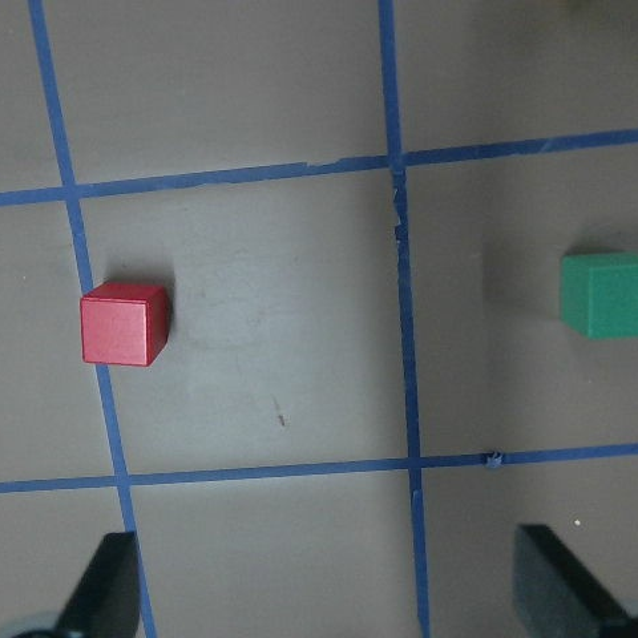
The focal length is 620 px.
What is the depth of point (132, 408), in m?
0.499
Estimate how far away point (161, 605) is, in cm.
54.6
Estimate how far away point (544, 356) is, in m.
0.467
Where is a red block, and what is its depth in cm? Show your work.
Pixel: (124, 315)
Endpoints: (81, 321), (168, 326)
Size in the image = sqrt((168 - 81)^2 + (326 - 321)^2) = 87 px
Actual size: about 6.4 cm
Distance from the camera = focal length * actual size / size in the image = 620 * 6.4 / 87 = 45.6 cm
